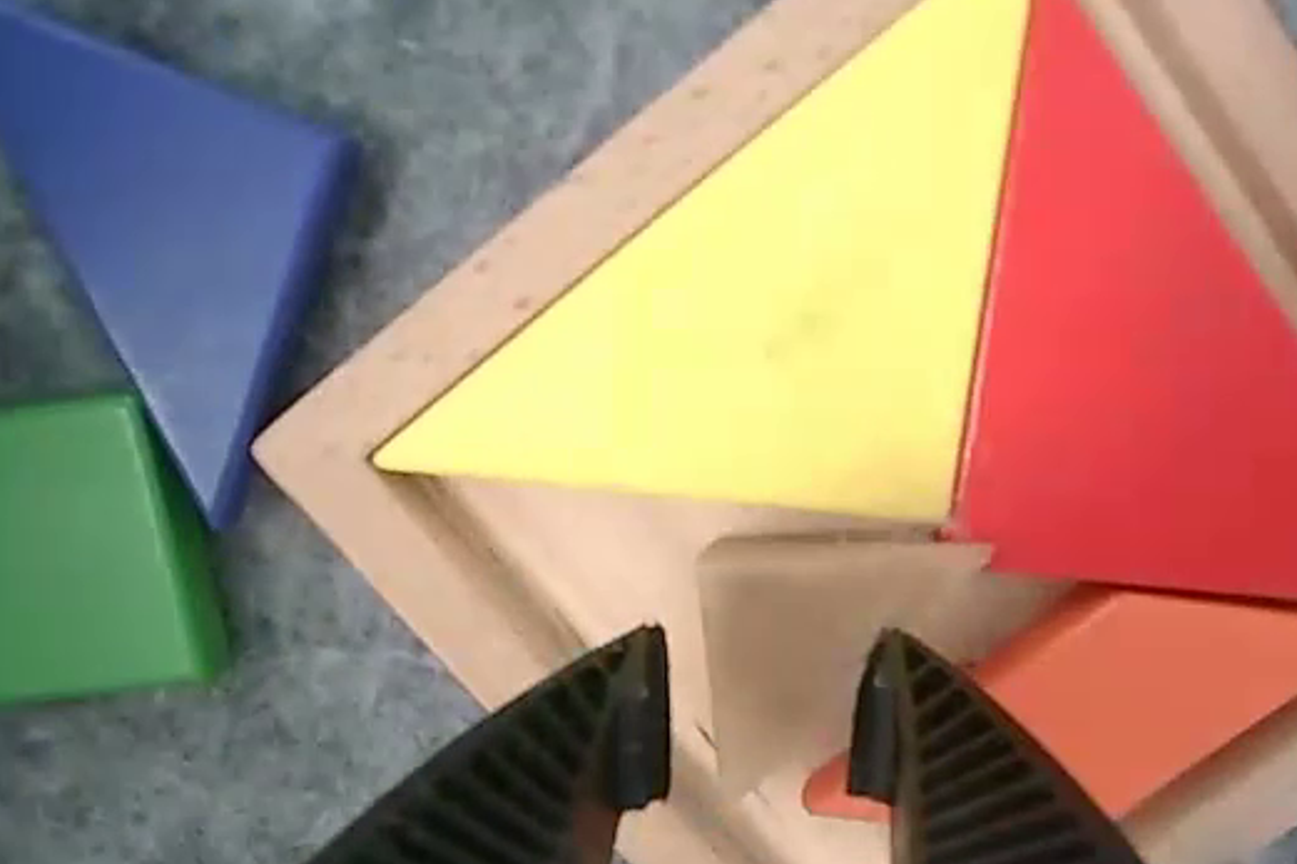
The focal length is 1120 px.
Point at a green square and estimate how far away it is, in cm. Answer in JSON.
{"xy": [60, 551], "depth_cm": 13.6}
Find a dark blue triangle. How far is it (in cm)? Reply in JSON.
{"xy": [170, 200], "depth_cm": 12.6}
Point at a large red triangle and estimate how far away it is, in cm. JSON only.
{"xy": [1153, 387], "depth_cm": 13.7}
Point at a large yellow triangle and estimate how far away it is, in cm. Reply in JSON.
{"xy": [755, 339], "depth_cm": 13.4}
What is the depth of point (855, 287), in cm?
13.4
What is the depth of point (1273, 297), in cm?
14.0
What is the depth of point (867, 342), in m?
0.14
